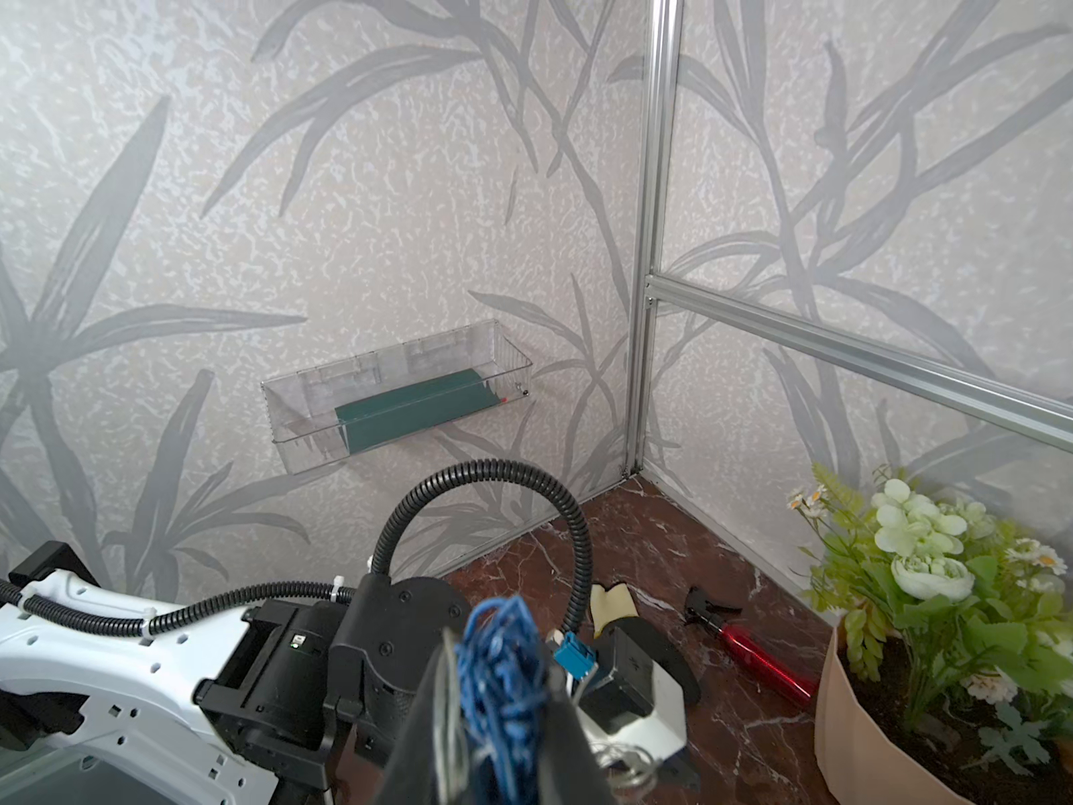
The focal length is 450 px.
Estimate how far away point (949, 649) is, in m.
0.404
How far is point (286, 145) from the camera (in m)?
0.512
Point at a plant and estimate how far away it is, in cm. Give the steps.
Location: (933, 574)
Edges: (906, 685), (999, 519)
Span in the image = √((999 - 906)² + (685 - 519)²) = 190 px
Real span ≈ 16.6 cm
Distance = focal length · real span / span in the image = 450 · 16.6 / 190 = 39.3 cm
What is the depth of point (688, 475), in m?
0.895
